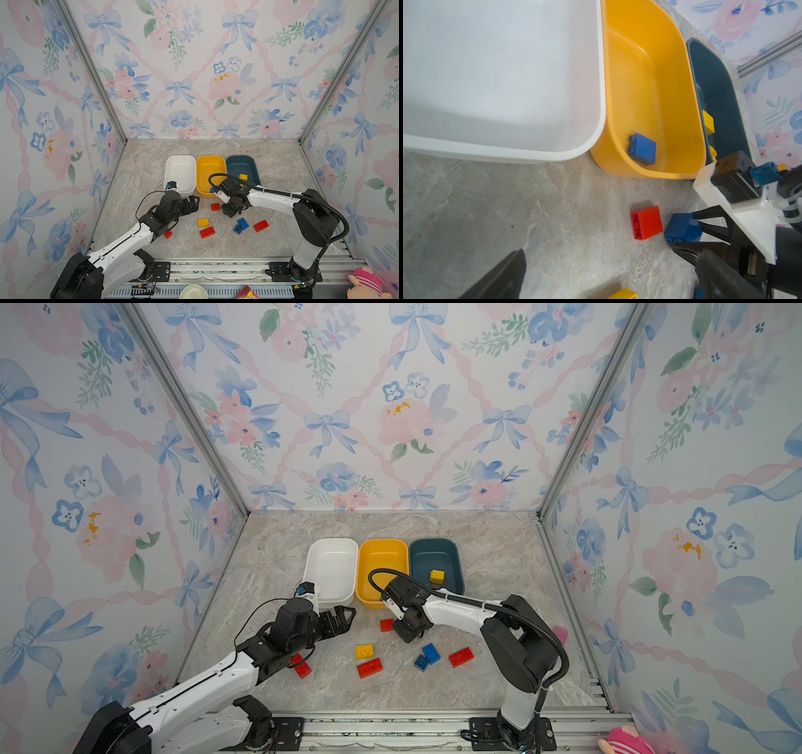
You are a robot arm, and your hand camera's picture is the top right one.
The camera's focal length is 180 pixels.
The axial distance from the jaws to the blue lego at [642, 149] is 16.3 cm.
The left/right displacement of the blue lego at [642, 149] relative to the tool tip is 4.5 cm right.
